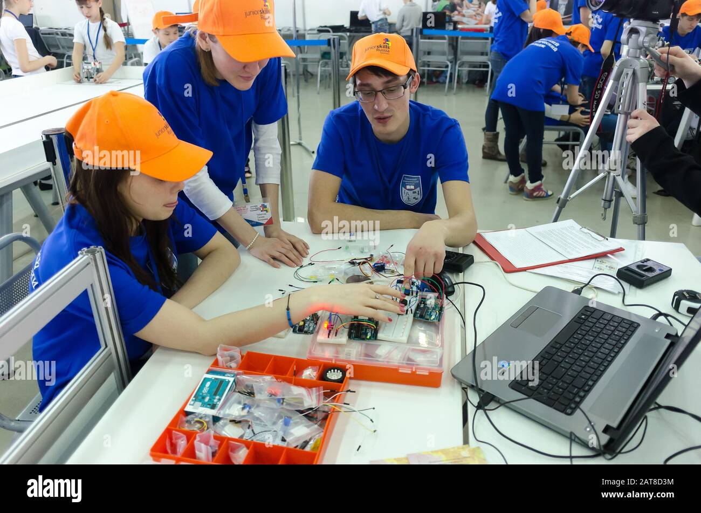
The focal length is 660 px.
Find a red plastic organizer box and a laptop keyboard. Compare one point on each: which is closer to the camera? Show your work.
Red plastic organizer box: pixel (258, 447), depth ≈ 99.1 cm
Laptop keyboard: pixel (576, 360), depth ≈ 115.0 cm
Comparison: 99.1 < 115.0
Closer to the camera: red plastic organizer box
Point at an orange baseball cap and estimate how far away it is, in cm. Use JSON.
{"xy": [132, 135], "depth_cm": 113.6}
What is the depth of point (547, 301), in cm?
132.3
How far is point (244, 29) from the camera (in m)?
1.41
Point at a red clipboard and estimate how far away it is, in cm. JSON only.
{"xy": [511, 266], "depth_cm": 148.3}
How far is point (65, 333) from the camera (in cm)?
120.9
